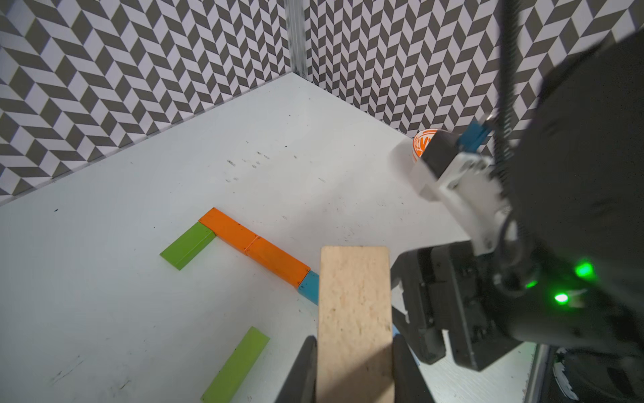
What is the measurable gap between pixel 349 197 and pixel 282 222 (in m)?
0.121

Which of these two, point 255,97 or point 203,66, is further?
point 255,97

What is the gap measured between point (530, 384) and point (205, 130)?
633mm

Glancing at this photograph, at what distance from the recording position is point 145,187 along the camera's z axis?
365mm

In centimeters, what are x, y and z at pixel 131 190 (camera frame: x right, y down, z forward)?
(-33.8, -3.7, 36.1)

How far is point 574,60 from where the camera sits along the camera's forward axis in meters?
0.070

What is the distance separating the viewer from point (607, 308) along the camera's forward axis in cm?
9.2

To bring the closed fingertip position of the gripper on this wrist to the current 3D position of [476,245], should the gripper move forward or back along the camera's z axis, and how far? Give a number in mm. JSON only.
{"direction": "forward", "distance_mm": 53}

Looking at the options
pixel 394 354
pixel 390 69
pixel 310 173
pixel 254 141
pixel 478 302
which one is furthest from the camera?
pixel 390 69

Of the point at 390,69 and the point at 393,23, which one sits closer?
the point at 393,23

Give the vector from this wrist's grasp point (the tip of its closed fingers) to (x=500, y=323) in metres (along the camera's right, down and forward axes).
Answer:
(0.093, 0.008, 0.037)

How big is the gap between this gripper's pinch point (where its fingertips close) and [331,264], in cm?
3.1

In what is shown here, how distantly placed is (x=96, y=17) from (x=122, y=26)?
1.14 inches

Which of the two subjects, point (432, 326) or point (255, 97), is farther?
point (255, 97)

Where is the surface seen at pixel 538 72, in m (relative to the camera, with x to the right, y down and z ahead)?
(0.316, -0.217, 0.363)

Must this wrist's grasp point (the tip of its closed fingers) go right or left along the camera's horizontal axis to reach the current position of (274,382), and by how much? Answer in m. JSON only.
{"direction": "left", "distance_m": 0.073}

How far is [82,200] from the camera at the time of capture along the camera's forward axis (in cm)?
34.2

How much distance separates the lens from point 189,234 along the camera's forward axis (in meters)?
0.313

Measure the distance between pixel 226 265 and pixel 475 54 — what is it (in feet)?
1.724

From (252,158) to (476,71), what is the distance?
441 mm

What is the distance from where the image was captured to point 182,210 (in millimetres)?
349

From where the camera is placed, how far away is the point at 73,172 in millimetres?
365

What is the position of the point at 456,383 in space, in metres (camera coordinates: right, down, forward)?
(0.131, 0.181, 0.259)

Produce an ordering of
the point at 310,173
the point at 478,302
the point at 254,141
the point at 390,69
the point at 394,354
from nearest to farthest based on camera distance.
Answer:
the point at 394,354 → the point at 478,302 → the point at 310,173 → the point at 254,141 → the point at 390,69

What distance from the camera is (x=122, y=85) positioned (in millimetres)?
386

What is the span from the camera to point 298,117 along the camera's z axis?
0.509 meters

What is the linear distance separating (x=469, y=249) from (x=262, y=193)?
12.71 inches
